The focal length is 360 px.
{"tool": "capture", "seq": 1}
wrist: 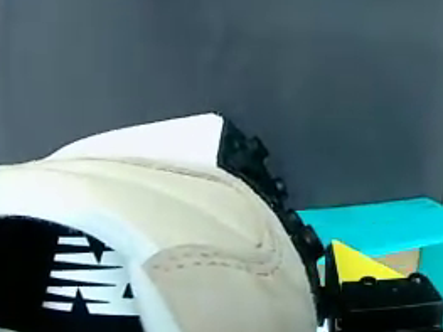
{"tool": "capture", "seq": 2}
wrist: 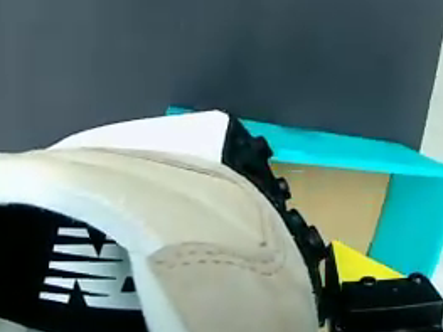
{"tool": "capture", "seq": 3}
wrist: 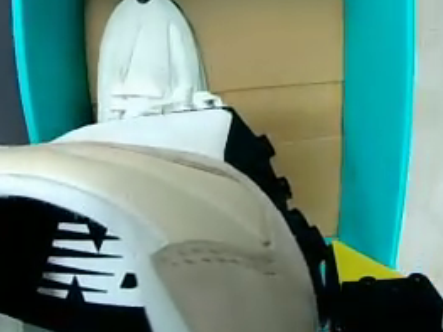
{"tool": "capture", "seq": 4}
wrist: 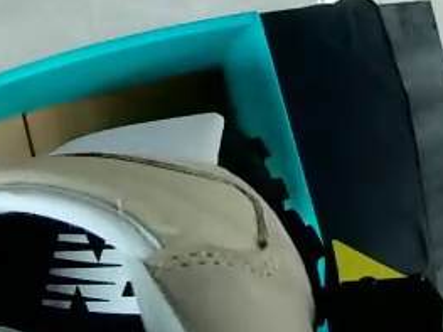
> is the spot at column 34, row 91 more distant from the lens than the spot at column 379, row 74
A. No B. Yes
A
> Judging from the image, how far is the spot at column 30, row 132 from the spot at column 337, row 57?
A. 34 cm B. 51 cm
A
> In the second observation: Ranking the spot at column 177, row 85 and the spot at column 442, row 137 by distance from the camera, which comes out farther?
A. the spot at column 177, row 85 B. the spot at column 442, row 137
B
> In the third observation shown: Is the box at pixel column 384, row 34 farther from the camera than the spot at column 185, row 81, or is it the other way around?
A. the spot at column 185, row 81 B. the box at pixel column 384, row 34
A
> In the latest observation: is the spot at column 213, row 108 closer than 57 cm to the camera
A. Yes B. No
A
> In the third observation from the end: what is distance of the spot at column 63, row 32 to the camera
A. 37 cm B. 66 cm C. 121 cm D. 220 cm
A
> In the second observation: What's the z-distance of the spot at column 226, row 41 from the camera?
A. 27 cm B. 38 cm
B
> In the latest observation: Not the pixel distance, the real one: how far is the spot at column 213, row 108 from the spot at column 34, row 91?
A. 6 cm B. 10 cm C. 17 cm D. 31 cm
C
